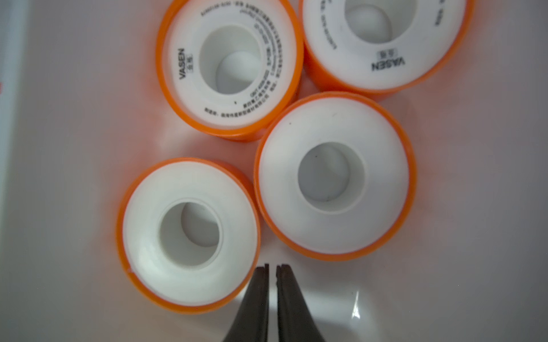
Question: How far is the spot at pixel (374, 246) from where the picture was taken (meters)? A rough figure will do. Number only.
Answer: 0.09

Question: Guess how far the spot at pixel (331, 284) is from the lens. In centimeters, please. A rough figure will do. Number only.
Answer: 12

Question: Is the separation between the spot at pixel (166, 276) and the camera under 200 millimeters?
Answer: Yep

